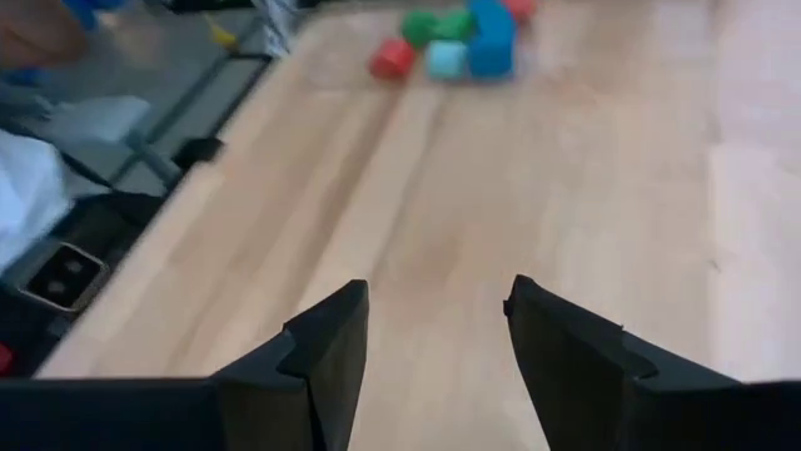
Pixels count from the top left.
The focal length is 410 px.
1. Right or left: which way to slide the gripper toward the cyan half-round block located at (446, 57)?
Confirmed: right.
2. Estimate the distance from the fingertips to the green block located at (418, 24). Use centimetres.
It's 36.5 cm.
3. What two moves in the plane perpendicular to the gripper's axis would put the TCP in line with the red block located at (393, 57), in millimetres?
To line the gripper up with the red block located at (393, 57) in its own frame, it should move 21 mm left and 72 mm up.
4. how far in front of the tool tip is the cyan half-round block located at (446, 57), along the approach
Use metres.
The cyan half-round block located at (446, 57): 0.301 m.
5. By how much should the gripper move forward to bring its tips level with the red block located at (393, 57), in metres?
Roughly 0.319 m.
